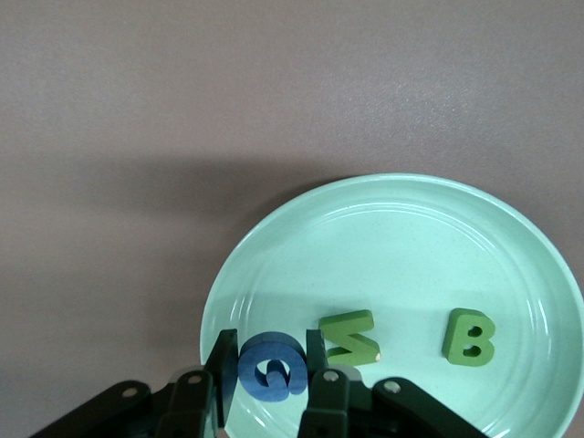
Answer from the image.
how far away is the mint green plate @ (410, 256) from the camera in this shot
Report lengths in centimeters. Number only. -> 19.3
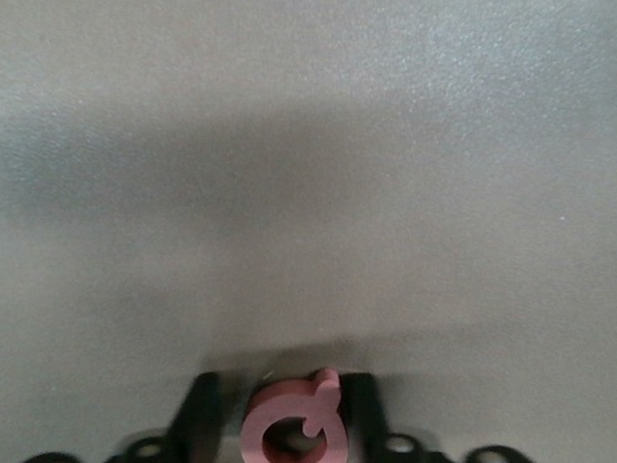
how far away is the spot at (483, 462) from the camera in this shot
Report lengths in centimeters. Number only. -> 10.7
